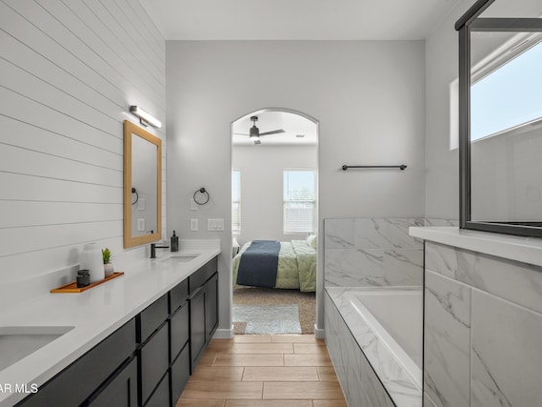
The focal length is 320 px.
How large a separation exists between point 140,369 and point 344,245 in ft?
7.05

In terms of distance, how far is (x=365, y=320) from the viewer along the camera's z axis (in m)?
2.22

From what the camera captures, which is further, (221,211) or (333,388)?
(221,211)

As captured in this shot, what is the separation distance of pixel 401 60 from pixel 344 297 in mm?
2376

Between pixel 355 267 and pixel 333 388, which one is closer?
pixel 333 388

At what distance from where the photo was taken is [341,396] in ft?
7.14

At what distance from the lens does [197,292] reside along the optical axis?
2.42 m

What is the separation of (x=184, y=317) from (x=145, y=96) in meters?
1.81

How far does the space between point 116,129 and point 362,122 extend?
2201 mm

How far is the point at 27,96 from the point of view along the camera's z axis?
1427mm

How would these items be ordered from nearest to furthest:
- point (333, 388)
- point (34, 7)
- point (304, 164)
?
point (34, 7) < point (333, 388) < point (304, 164)

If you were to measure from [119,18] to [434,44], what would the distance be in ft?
8.86

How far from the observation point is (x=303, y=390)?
225 cm

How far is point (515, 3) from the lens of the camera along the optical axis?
906 mm

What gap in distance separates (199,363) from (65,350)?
6.29 feet

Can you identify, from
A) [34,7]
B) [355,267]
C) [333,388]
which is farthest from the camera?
[355,267]

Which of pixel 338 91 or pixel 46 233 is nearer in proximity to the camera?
pixel 46 233

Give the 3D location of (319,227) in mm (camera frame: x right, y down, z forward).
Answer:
(486, 238, 3144)

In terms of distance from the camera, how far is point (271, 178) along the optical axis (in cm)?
753

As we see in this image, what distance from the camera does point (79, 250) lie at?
179 centimetres

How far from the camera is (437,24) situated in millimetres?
2851

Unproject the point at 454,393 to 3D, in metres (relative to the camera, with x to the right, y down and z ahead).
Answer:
(0.58, 0.60, 0.98)

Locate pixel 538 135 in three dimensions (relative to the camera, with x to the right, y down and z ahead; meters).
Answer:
(0.69, -0.17, 0.80)
